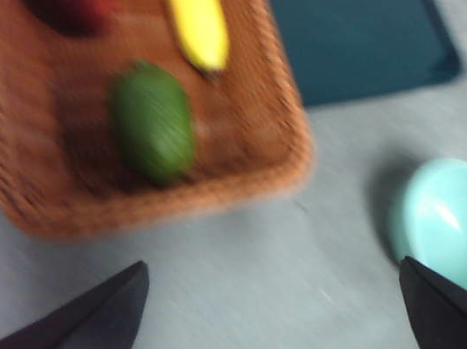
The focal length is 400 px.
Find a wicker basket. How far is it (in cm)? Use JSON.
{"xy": [278, 153], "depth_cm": 29.9}
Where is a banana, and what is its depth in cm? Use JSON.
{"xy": [197, 13], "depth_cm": 31.1}
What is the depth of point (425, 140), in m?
0.408
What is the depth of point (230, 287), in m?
0.301
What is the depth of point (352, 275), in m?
0.337
